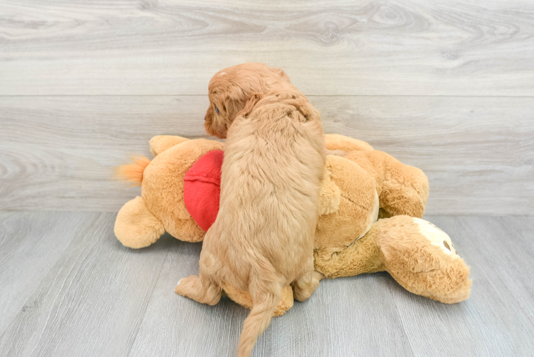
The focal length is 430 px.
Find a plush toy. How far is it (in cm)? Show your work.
Position in the image: (338, 221)
Edges: (120, 175), (453, 246)
Apparent span = √((453 - 120)² + (246 - 175)²) = 340 px
Real span ≈ 42.0 cm
Depth = focal length · real span / apparent span = 430 · 42.0 / 340 = 53.1 cm
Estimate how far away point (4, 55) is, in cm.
60.0
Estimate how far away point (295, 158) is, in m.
0.436
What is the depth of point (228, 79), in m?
0.480
